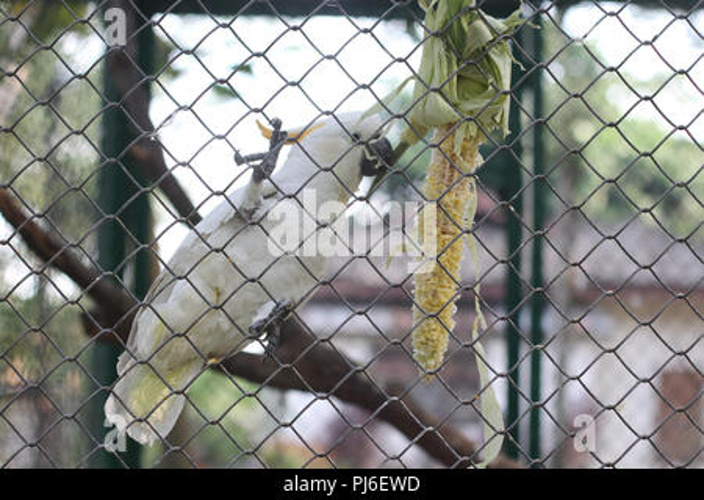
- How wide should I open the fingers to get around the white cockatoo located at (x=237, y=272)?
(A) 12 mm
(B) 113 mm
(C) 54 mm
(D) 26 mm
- B
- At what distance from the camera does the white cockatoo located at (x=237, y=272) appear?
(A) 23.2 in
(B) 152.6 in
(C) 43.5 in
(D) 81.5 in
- C
